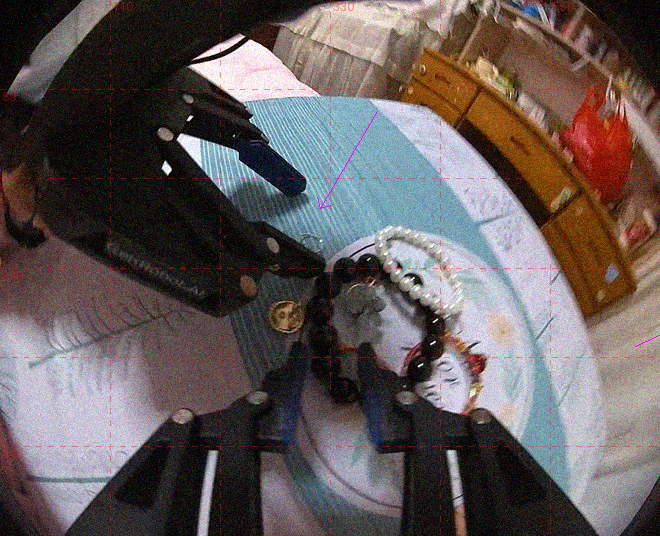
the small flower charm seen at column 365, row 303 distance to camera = 147 millimetres
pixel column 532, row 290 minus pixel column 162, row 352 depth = 90 millimetres
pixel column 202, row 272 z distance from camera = 69 millimetres
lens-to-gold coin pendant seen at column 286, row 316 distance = 137 millimetres
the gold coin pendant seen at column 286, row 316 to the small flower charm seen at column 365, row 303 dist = 47 millimetres
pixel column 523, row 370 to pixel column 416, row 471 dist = 183 millimetres
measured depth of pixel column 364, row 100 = 291 millimetres
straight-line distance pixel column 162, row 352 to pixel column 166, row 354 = 3 millimetres
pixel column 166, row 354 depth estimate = 113 millimetres
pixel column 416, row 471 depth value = 47 millimetres
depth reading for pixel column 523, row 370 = 160 millimetres
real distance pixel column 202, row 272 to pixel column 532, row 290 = 284 millimetres
